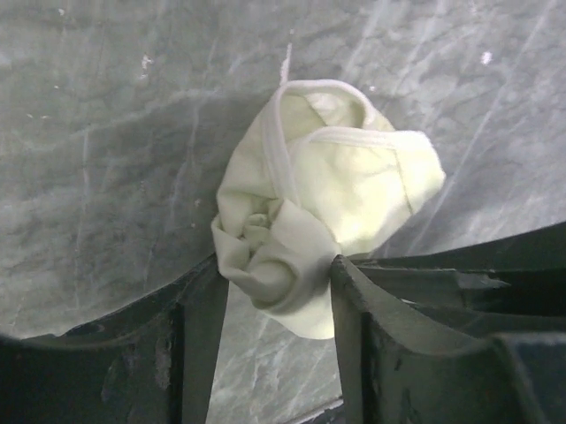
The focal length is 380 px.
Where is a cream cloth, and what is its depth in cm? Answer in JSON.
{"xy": [332, 176], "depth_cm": 15.2}
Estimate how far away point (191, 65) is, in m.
0.119
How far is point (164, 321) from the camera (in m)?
0.081
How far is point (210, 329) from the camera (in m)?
0.117
